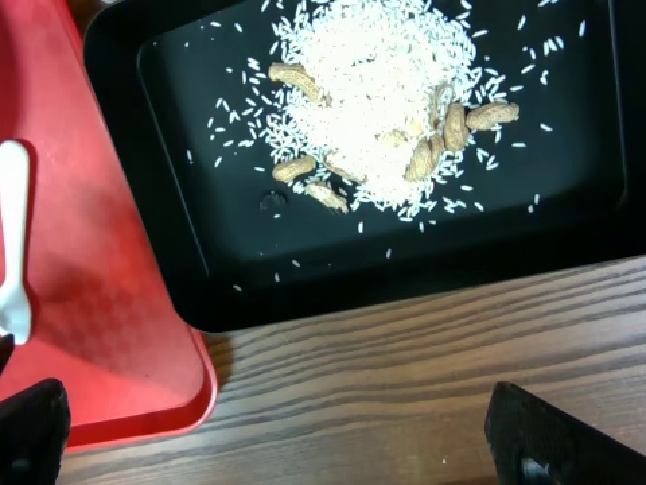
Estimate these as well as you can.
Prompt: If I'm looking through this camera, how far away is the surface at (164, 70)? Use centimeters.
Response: 25.0 centimeters

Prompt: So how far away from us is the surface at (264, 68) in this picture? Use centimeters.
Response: 24.5 centimeters

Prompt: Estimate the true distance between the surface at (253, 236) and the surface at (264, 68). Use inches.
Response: 4.0 inches

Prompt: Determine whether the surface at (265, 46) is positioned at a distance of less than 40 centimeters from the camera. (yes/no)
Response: Yes

